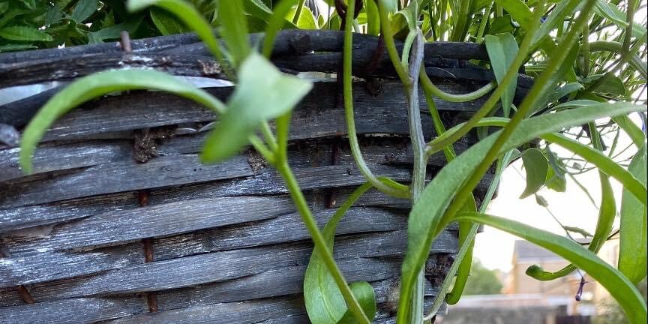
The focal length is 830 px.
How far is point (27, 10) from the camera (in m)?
0.531
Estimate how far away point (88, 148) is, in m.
0.470
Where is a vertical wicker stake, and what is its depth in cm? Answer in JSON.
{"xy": [142, 199], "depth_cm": 48.3}
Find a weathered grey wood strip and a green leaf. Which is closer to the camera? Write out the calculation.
Weathered grey wood strip: pixel (299, 127), depth ≈ 50.1 cm
Green leaf: pixel (100, 90), depth ≈ 37.8 cm
Compare the depths: 37.8 < 50.1
Closer: green leaf
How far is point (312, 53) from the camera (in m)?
0.496
